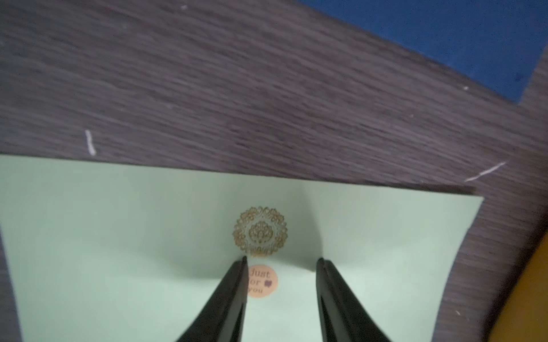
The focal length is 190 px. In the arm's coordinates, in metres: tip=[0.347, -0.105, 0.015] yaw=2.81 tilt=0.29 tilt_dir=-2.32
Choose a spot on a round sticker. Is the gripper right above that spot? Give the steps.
Round sticker: pixel (263, 281)
Where the gripper would land: (277, 268)
Gap right in the picture ≈ -0.007 m
Gap up in the picture ≈ -0.007 m
Picture right, in the arm's axes = (cos(yaw), sin(yaw)) = (cos(2.81), sin(2.81)) = (-0.946, 0.326)
Picture up, in the arm's axes = (-sin(yaw), cos(yaw)) = (-0.326, -0.946)
Move = gap right · picture right + gap up · picture up = -0.007 · (-0.946, 0.326) + (-0.007) · (-0.326, -0.946) = (0.009, 0.004) m
New position = tip + move = (0.347, -0.105) + (0.009, 0.004) = (0.356, -0.101) m
Distance to move = √(0.009² + 0.004²) = 0.010 m
Lined up (within 0.02 m)? 0.010 < 0.02, so yes
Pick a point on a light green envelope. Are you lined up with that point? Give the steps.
Light green envelope: pixel (118, 236)
Where the gripper would land: (277, 268)
Gap right in the picture ≈ -0.071 m
Gap up in the picture ≈ 0.023 m
Picture right, in the arm's axes = (cos(yaw), sin(yaw)) = (cos(2.81), sin(2.81)) = (-0.946, 0.326)
Picture up, in the arm's axes = (-sin(yaw), cos(yaw)) = (-0.326, -0.946)
Move = gap right · picture right + gap up · picture up = -0.071 · (-0.946, 0.326) + 0.023 · (-0.326, -0.946) = (0.060, -0.045) m
New position = tip + move = (0.347, -0.105) + (0.060, -0.045) = (0.407, -0.150) m
Distance to move = √(0.060² + (-0.045)²) = 0.075 m
Lined up (within 0.02 m)? 0.075 ≥ 0.02, so no
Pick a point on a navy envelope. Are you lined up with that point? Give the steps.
Navy envelope: pixel (444, 38)
Where the gripper would land: (277, 268)
Gap right in the picture ≈ 0.071 m
Gap up in the picture ≈ 0.101 m
Picture right, in the arm's axes = (cos(yaw), sin(yaw)) = (cos(2.81), sin(2.81)) = (-0.946, 0.326)
Picture up, in the arm's axes = (-sin(yaw), cos(yaw)) = (-0.326, -0.946)
Move = gap right · picture right + gap up · picture up = 0.071 · (-0.946, 0.326) + 0.101 · (-0.326, -0.946) = (-0.100, -0.072) m
New position = tip + move = (0.347, -0.105) + (-0.100, -0.072) = (0.247, -0.177) m
Distance to move = √((-0.100)² + (-0.072)²) = 0.123 m
Lined up (within 0.02 m)? 0.123 ≥ 0.02, so no
